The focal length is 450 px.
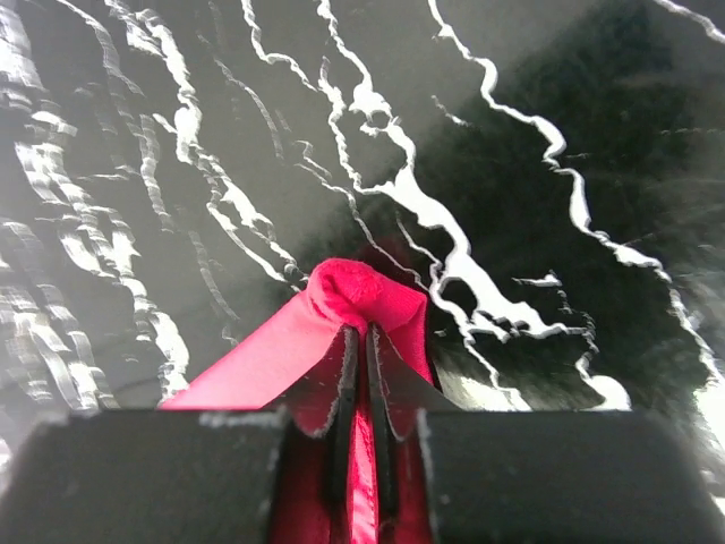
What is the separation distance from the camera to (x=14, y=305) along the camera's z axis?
0.966 ft

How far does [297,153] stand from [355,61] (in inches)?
1.39

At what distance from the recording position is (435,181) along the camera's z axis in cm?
12.9

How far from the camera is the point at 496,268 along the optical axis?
127mm

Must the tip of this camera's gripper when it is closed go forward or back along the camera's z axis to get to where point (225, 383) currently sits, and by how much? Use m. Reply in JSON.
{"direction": "forward", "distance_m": 0.033}

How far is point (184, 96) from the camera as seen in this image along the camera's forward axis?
16.8cm

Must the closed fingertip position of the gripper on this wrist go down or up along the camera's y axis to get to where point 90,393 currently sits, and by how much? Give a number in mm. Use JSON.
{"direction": "down", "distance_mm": 54}

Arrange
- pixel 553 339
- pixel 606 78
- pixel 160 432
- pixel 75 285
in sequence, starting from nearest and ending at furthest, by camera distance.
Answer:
1. pixel 160 432
2. pixel 606 78
3. pixel 553 339
4. pixel 75 285

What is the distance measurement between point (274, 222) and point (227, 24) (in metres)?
0.069

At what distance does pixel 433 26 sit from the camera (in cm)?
11.8

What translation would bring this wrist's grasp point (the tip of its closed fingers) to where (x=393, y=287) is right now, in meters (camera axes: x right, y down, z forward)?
(0.010, -0.016, -0.007)

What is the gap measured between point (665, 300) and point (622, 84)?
53 mm

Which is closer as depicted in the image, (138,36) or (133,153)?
(138,36)

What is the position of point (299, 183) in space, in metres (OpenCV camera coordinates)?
(-0.023, -0.032, 0.153)

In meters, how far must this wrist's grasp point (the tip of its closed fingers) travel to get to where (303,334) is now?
0.023

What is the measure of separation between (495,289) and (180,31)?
14.4 cm

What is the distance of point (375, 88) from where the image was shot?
0.130m

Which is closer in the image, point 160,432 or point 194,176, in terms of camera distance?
point 160,432

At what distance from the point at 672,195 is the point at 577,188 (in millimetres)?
21

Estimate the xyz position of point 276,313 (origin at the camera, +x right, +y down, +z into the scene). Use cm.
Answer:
(-3.3, 1.4, 16.5)

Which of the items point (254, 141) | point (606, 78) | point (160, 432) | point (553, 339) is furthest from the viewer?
point (254, 141)

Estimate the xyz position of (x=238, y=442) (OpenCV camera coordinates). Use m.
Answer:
(-0.011, 0.015, 0.039)

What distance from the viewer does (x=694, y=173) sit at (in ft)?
0.325

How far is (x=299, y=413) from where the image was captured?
0.078 m

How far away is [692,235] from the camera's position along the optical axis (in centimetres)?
10.2

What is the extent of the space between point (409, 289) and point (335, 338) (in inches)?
1.16

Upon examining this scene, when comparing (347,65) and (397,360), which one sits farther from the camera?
(347,65)
